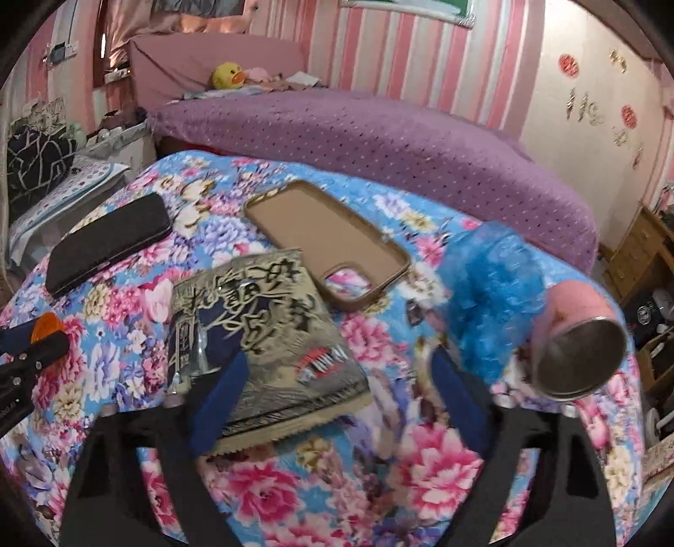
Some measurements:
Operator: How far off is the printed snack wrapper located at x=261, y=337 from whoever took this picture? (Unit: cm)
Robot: 12.0 centimetres
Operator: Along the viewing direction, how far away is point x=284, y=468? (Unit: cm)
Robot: 9.6 centimetres
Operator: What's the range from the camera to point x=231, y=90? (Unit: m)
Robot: 1.202 metres
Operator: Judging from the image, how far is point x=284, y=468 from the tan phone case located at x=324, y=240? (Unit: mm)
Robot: 162 millimetres
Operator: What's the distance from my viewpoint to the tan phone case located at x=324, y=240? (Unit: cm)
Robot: 20.5 centimetres
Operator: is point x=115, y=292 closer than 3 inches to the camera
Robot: nope
